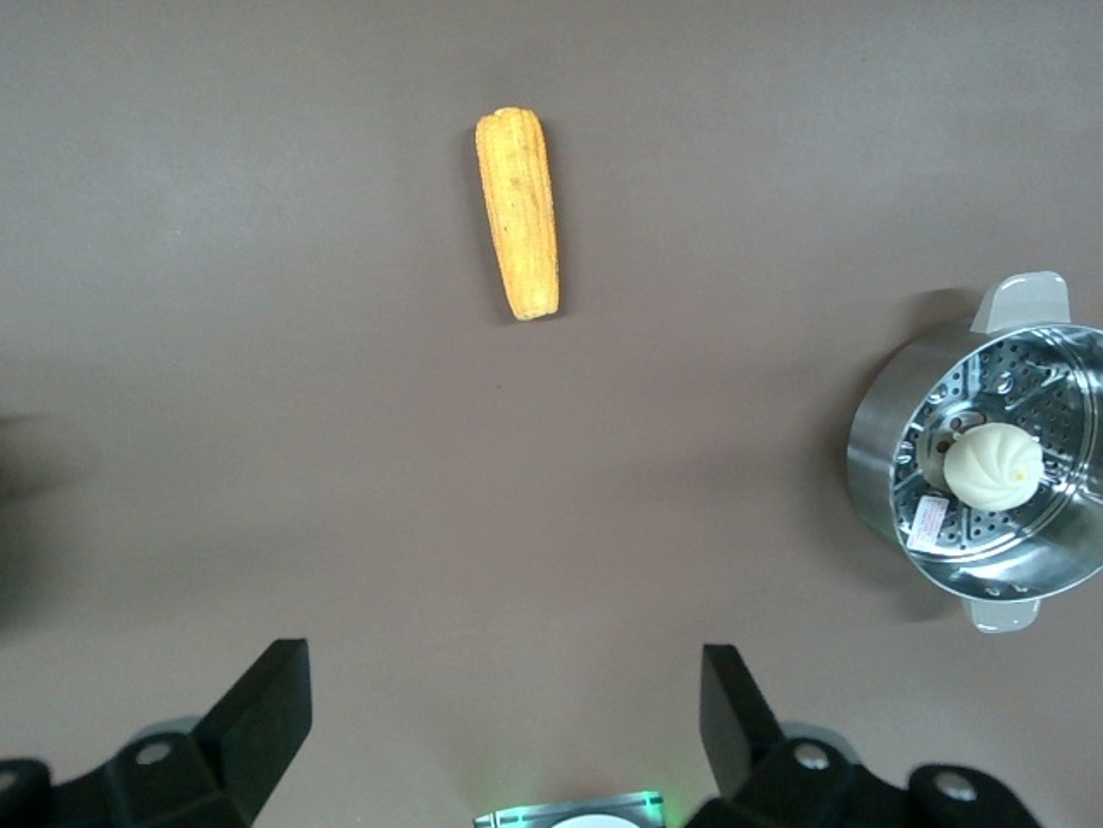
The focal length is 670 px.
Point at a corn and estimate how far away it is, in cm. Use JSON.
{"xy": [510, 147], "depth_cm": 48.6}
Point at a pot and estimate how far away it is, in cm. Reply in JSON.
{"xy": [1017, 366], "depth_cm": 59.4}
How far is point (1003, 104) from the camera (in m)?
0.54
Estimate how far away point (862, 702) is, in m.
0.67
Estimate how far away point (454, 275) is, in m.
0.55
